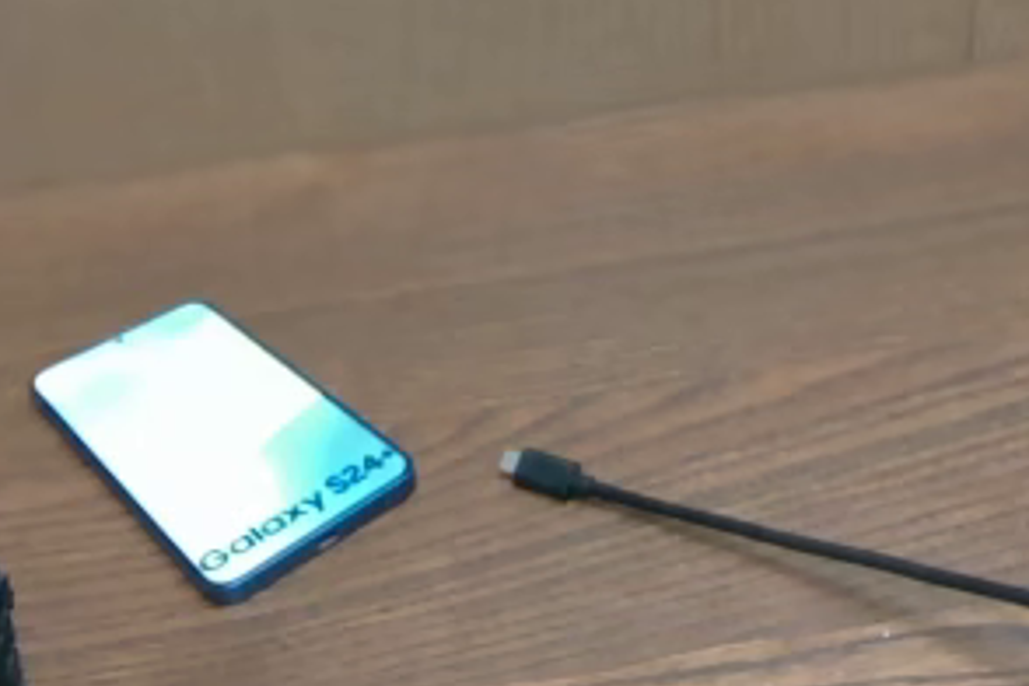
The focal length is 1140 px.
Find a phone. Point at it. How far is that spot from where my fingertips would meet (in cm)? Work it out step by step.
Where the fingertips would meet: at (558, 646), depth ≈ 9.5 cm
Phone: at (253, 470), depth ≈ 37.4 cm
Forward = object depth - fingertip depth = 37.4 - 9.5 = 27.9 cm
Right of the fingertips ≈ -10.3 cm
Down from the fingertips ≈ 4.1 cm
Total distance = √(forward² + right² + down²) = √(27.9² + (-10.3)² + 4.1²) = 30.0 cm
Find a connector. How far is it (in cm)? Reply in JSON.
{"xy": [540, 470], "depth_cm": 36.9}
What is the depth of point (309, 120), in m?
0.622
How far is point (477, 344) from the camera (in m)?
0.444
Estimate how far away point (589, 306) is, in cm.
46.0
